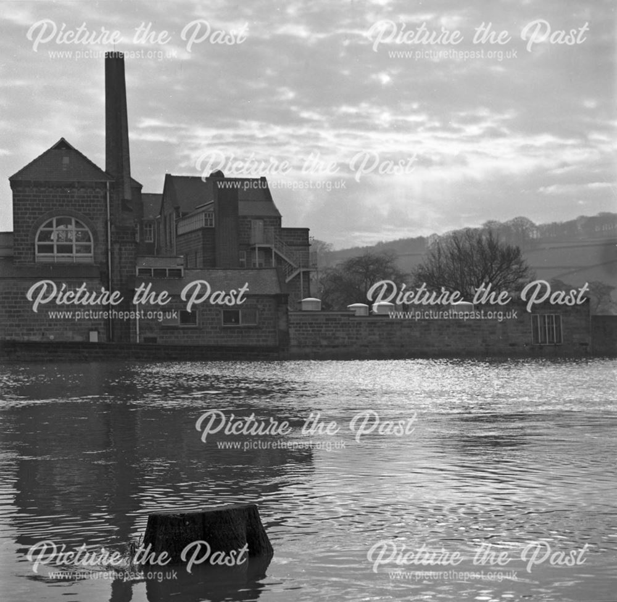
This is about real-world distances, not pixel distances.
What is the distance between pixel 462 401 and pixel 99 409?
24.4 feet

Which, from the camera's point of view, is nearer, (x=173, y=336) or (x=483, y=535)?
(x=483, y=535)

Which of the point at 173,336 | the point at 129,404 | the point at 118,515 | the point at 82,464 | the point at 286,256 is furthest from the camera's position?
the point at 286,256

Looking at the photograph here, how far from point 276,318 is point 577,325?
16.7 metres

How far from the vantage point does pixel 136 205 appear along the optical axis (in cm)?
7525

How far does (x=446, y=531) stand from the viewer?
27.1 feet

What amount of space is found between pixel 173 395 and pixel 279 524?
51.9 ft

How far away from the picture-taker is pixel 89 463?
12336mm

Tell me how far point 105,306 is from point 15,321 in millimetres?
4333

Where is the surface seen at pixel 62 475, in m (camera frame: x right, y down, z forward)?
(-2.66, 1.90, 11.34)

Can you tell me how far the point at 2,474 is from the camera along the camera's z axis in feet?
37.6

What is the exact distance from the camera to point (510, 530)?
27.2 ft

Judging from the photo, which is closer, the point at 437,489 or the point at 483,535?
the point at 483,535

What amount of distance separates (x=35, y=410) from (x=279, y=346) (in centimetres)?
3226

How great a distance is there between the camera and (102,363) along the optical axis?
143 feet

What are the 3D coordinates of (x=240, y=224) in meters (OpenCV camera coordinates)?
(-4.40, -4.92, 67.50)

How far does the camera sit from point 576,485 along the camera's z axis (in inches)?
407

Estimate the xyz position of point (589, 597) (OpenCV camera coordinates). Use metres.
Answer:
(1.73, 1.83, 6.43)

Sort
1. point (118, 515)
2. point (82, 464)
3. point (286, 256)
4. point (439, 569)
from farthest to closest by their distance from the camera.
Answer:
1. point (286, 256)
2. point (82, 464)
3. point (118, 515)
4. point (439, 569)

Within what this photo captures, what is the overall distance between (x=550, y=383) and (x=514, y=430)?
42.1 feet

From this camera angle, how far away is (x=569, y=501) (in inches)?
375

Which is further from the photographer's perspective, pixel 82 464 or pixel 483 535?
pixel 82 464

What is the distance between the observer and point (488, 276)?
261 feet
